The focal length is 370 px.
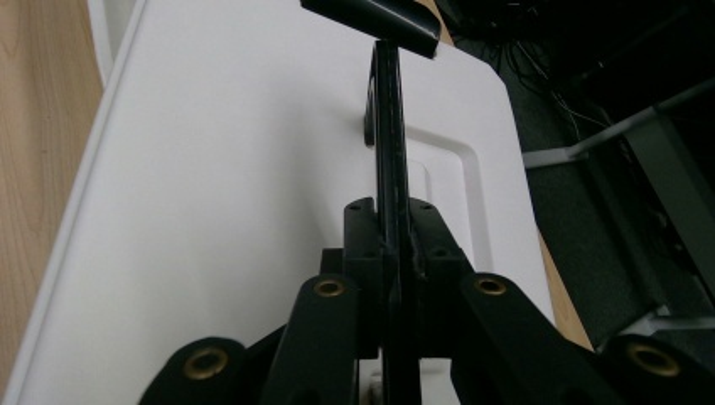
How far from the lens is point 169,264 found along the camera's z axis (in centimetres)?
15.9

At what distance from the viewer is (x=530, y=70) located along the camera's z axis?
1706 millimetres

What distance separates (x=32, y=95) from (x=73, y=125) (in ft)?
0.115

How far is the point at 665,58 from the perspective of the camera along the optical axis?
1.490 meters

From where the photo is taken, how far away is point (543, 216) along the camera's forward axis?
143.2 centimetres

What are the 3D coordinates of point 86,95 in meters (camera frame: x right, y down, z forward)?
(-0.219, -0.087, 0.295)

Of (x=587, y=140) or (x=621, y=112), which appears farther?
(x=621, y=112)

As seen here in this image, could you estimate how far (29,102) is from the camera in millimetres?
277

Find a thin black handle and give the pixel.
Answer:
(388, 144)

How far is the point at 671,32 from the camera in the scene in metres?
1.443

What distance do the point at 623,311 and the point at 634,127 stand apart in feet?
2.383

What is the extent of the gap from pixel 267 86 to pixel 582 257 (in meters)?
1.594

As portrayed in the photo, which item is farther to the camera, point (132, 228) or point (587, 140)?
point (587, 140)

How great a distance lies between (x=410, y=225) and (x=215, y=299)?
112 mm

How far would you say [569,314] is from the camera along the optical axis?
1.424ft

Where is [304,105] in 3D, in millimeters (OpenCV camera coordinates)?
(-31, -57, 217)

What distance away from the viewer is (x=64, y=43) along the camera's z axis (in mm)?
302
